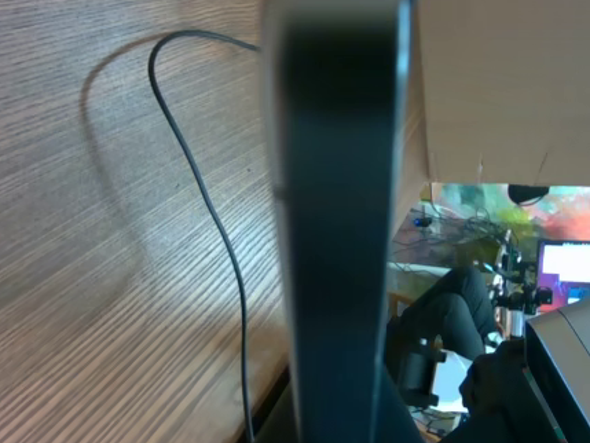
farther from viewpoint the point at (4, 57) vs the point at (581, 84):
the point at (581, 84)
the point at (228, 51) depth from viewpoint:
40.0cm
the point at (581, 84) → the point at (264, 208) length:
61.9cm
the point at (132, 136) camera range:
32.8cm
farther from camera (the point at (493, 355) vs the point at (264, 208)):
the point at (264, 208)
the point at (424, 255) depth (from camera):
230.7cm
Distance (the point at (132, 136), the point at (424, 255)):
214.8cm
